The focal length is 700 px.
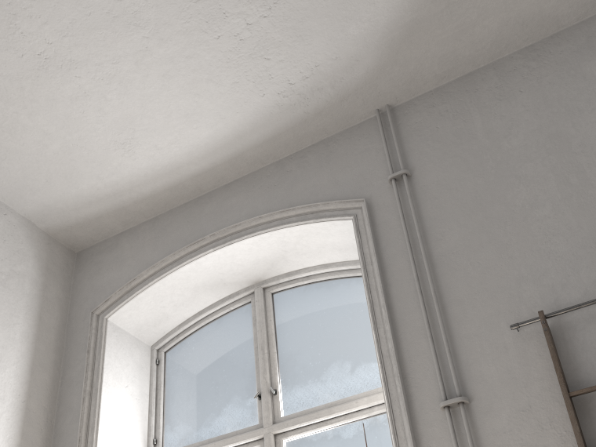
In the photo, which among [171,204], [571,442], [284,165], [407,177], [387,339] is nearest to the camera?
[571,442]

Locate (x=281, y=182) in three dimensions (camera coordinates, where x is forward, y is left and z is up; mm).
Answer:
(4393, 102, 258)

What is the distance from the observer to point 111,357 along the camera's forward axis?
14.4 ft

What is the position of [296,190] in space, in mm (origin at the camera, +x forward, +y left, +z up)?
(4292, 13, 199)

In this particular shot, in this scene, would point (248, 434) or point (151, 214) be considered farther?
point (151, 214)

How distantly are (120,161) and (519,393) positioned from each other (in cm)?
275

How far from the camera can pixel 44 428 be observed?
163 inches

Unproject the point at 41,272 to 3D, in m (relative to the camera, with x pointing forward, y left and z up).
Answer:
(4.65, 1.74, -0.33)

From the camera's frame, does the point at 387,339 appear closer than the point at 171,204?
Yes

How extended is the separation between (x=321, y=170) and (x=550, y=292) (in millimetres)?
1621

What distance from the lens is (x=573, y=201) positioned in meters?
3.34

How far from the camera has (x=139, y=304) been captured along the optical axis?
4552 millimetres

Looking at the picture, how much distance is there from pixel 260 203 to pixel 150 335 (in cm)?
126

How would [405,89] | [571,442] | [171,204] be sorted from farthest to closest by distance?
1. [171,204]
2. [405,89]
3. [571,442]

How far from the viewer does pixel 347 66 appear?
3998 millimetres

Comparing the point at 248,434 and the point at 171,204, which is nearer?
the point at 248,434

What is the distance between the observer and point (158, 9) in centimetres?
359

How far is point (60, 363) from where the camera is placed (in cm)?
449

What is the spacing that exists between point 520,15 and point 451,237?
1.29m

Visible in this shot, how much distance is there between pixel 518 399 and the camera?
2.96m

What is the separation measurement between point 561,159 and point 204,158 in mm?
2130

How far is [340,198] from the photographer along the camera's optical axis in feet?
13.4

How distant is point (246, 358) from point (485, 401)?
1.82m
